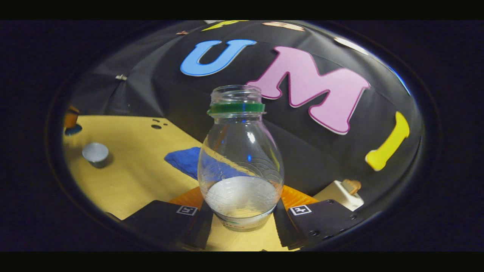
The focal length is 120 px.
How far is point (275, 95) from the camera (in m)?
0.35
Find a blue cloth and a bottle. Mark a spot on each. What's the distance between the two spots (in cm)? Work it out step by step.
Blue cloth: pixel (182, 159), depth ≈ 32.0 cm
Bottle: pixel (241, 166), depth ≈ 7.1 cm
Offset in the image plane ≈ 18.4 cm
Depth offset = 32.0 - 7.1 = 24.9 cm
Distance = √(offset in the image plane² + depth offset²) = √(18.4² + 24.9²) = 31.0 cm
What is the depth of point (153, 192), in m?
0.17
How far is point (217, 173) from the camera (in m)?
0.07
